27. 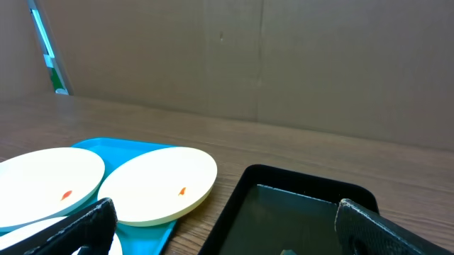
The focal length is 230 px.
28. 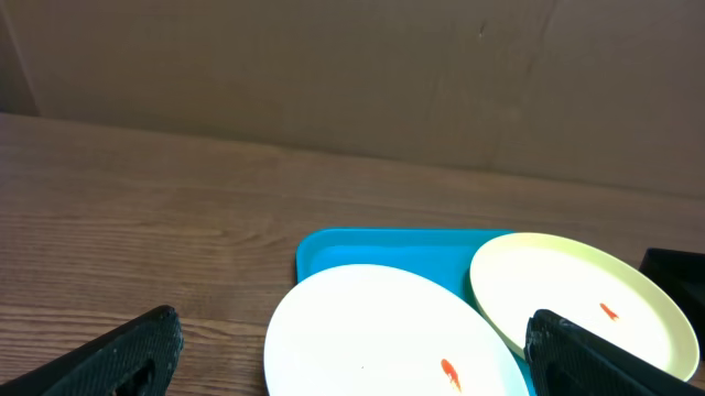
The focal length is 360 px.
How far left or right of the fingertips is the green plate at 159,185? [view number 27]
left 108 mm

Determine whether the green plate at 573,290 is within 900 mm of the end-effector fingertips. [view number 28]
yes

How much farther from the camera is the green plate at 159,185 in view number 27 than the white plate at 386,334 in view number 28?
96 mm

